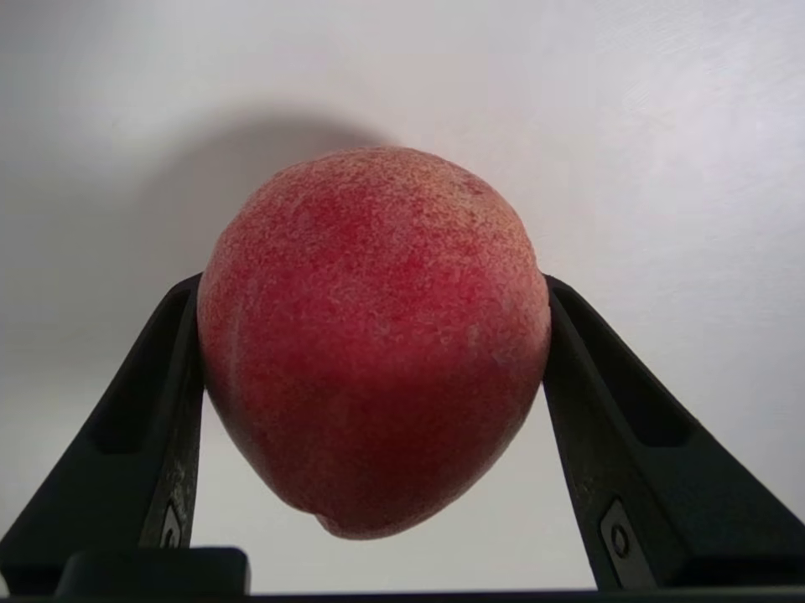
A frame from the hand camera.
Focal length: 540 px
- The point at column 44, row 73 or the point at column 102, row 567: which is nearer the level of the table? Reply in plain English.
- The point at column 44, row 73 is lower.
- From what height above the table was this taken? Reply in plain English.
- It's 147 millimeters up.
